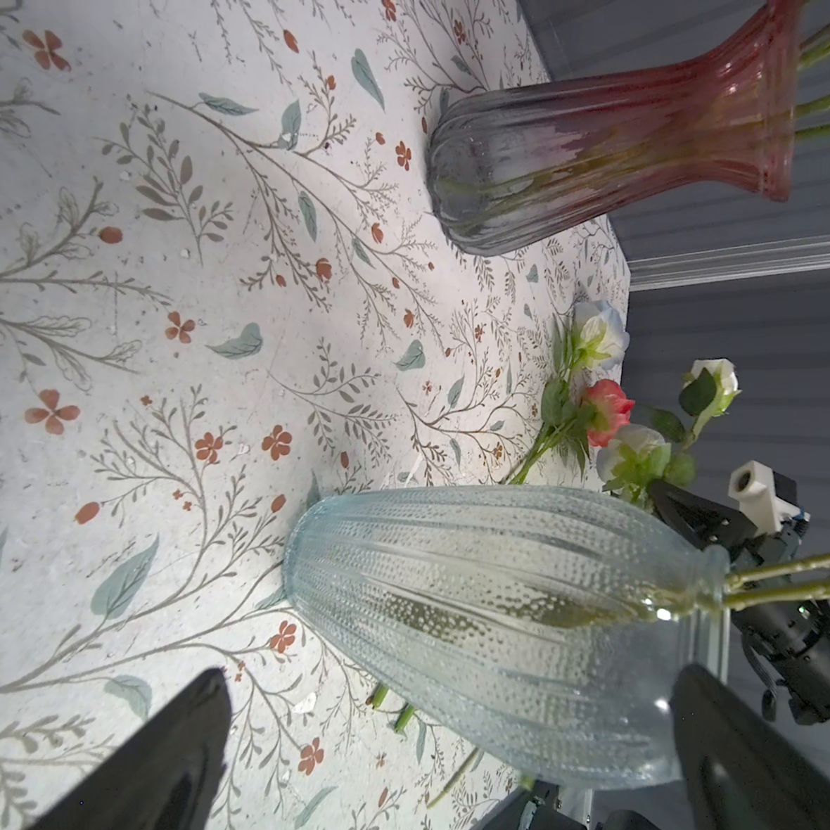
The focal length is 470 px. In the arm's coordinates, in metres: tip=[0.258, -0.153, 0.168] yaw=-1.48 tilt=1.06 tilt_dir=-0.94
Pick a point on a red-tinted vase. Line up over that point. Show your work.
Red-tinted vase: at (600, 132)
Going straight down, the gripper lands at: (100, 570)
Error right in the picture ≈ 0.208 m
Error up in the picture ≈ 0.214 m
Picture right, in the arm's axes = (cos(yaw), sin(yaw)) = (cos(-1.48), sin(-1.48)) = (0.091, -0.996)
Picture up, in the arm's axes = (-sin(yaw), cos(yaw)) = (0.996, 0.091)
Move = error right × picture right + error up × picture up = 0.208 × (0.091, -0.996) + 0.214 × (0.996, 0.091) = (0.232, -0.188) m
Target = tip + move = (0.258, -0.153) + (0.232, -0.188) = (0.490, -0.341) m
Length of the move = √(0.232² + (-0.188)²) = 0.299 m
Lined up before moving (within 0.02 m)? 0.299 ≥ 0.02, so no
